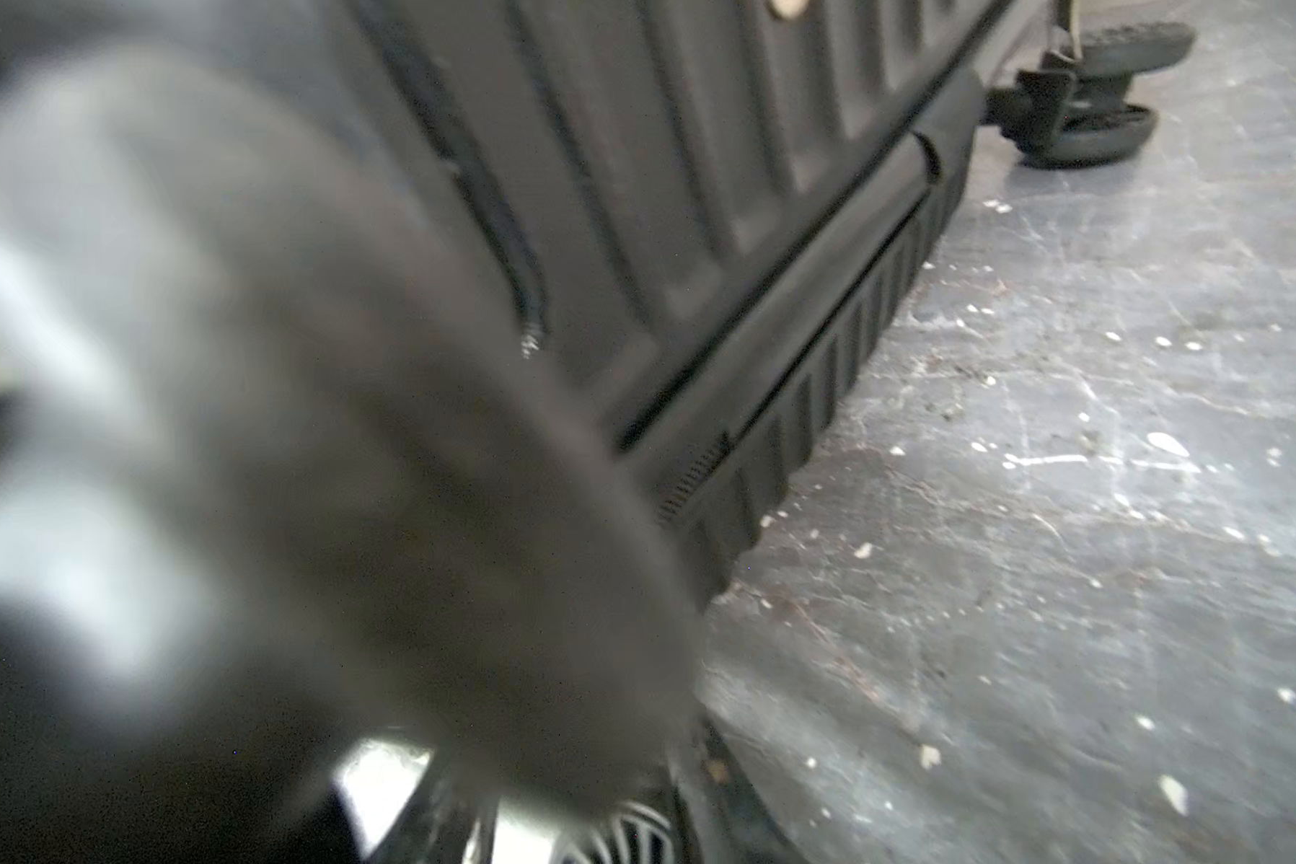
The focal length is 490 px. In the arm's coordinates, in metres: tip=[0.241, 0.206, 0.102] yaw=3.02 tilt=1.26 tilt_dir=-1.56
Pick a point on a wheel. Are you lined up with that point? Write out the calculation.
Wheel: at (1100, 138)
Going straight down, the gripper lands at: (696, 798)
Error right in the image ≈ 0.241 m
Error up in the image ≈ 0.236 m
Image right, in the arm's axes = (cos(yaw), sin(yaw)) = (cos(3.02), sin(3.02)) = (-0.993, 0.121)
Image up, in the arm's axes = (-sin(yaw), cos(yaw)) = (-0.121, -0.993)
Move = error right · image right + error up · image up = 0.241 · (-0.993, 0.121) + 0.236 · (-0.121, -0.993) = (-0.268, -0.205) m
New position = tip + move = (0.241, 0.206) + (-0.268, -0.205) = (-0.027, 0.001) m
Length of the move = √((-0.268)² + (-0.205)²) = 0.337 m
Lined up (within 0.02 m)? 0.337 ≥ 0.02, so no
